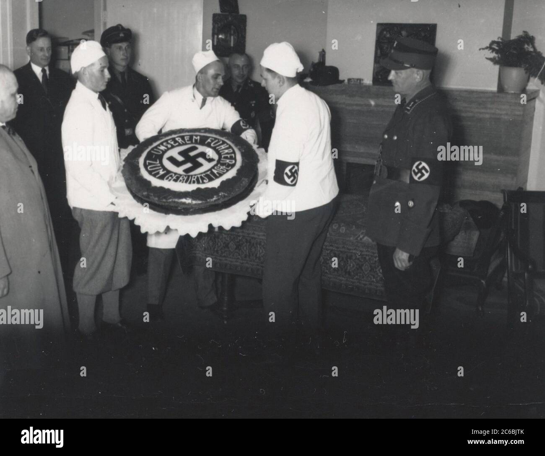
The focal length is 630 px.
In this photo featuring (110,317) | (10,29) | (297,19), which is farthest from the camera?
(297,19)

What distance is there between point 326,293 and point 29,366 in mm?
2205

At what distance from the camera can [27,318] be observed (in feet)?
9.23

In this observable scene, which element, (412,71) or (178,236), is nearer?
(412,71)

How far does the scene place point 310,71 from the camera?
6723mm

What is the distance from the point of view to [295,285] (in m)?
3.39

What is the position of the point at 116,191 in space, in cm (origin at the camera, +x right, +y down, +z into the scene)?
(-79, -19, 321)

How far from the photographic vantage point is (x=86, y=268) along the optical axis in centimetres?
345

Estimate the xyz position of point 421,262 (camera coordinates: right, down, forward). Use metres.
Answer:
(0.75, 0.17, 3.15)

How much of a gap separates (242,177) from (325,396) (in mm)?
1156

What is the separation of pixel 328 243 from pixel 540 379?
1326 millimetres

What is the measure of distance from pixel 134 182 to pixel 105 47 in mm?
1872

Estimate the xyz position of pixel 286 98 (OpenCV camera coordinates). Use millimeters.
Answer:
(67, -640, 3117)

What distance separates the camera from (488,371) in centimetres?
335

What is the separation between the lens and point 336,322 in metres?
4.01

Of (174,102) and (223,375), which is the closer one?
(223,375)

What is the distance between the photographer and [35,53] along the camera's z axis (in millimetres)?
4484

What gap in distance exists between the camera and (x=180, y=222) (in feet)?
9.71

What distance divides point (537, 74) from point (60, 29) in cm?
617

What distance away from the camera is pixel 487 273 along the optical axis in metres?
4.16

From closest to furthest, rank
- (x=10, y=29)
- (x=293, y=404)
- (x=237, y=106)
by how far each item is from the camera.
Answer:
1. (x=293, y=404)
2. (x=10, y=29)
3. (x=237, y=106)

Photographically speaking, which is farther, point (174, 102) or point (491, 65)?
point (491, 65)

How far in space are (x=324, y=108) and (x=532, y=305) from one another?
6.80ft
